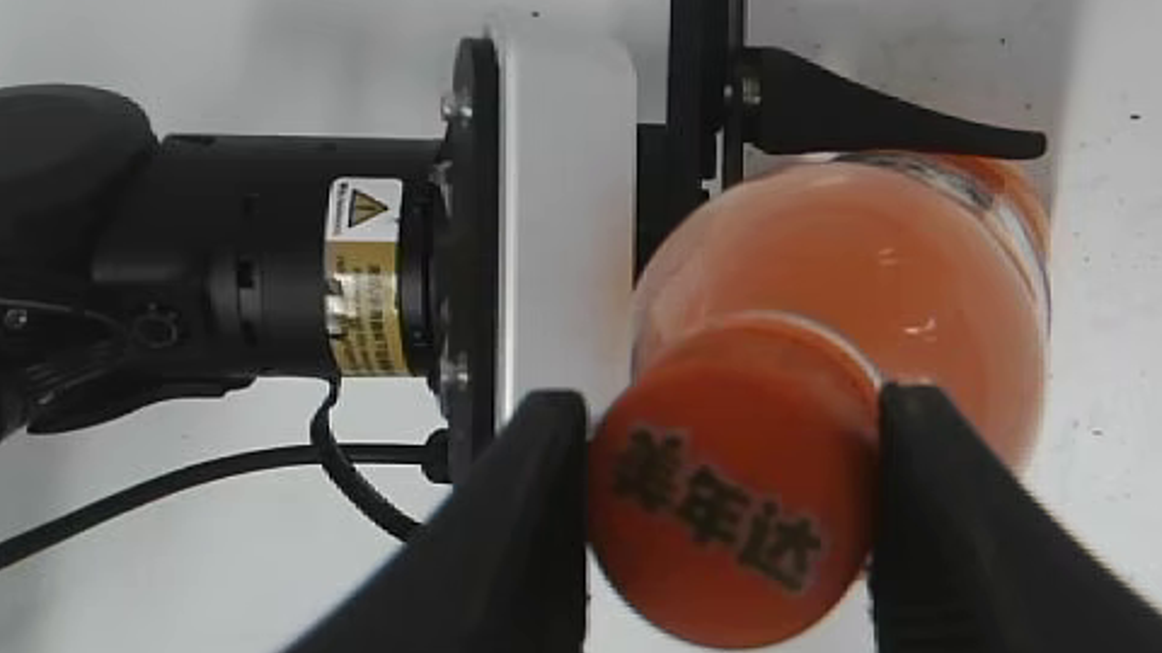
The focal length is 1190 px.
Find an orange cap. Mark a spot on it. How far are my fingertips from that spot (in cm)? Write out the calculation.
Where the fingertips would meet: at (737, 476), depth: about 12.1 cm
Orange cap: at (734, 458), depth: about 11.2 cm
Ahead = object depth - fingertip depth = 11.2 - 12.1 = -0.9 cm
Right of the fingertips: about 0.0 cm
Down from the fingertips: about -0.4 cm
Straight-line distance = sqrt(ahead^2 + right^2 + down^2) = sqrt((-0.9)^2 + 0.0^2 + (-0.4)^2) = 1.0 cm
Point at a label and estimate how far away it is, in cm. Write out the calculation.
Location: (364, 325)
Opposite edges: (362, 177), (367, 373)
Span in pixels = sqrt((367 - 362)^2 + (373 - 177)^2) = 196 px
Physical span: about 4.4 cm
Distance from the camera = focal length * physical span / span in pixels = 1190 * 4.4 / 196 = 26.7 cm
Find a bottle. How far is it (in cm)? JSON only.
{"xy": [836, 276], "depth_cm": 15.2}
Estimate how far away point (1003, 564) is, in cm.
8.4
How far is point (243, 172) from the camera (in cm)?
25.5
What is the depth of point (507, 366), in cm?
18.9
